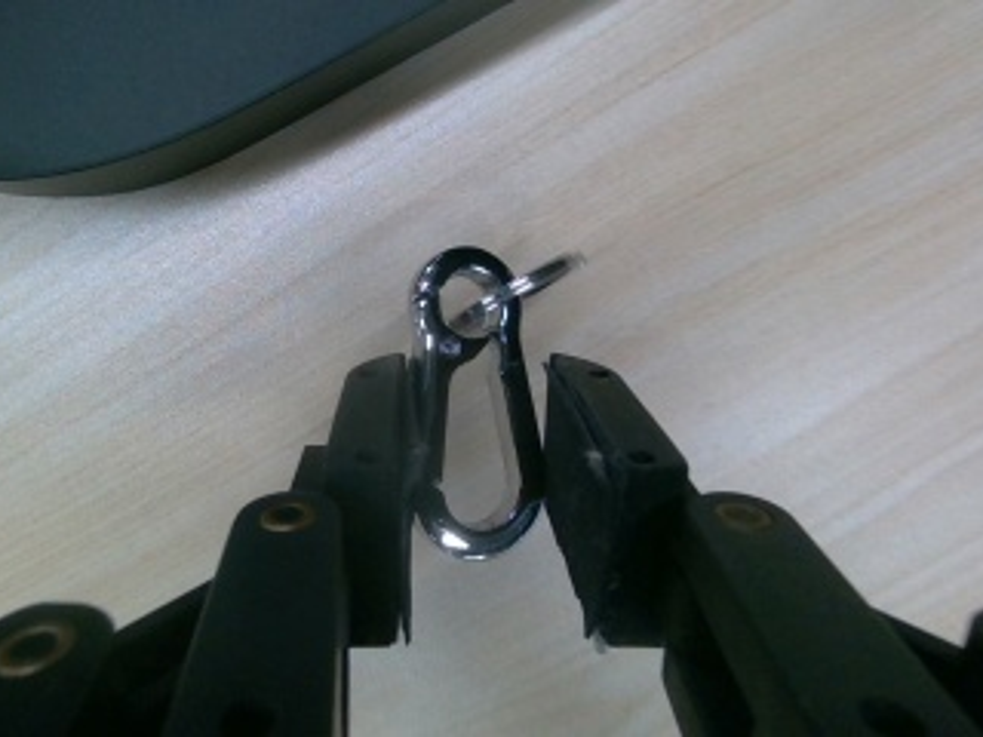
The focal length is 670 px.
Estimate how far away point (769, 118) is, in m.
0.136
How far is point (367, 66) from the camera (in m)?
0.116
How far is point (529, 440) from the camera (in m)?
0.108
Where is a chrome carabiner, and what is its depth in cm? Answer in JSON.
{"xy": [474, 542], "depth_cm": 10.0}
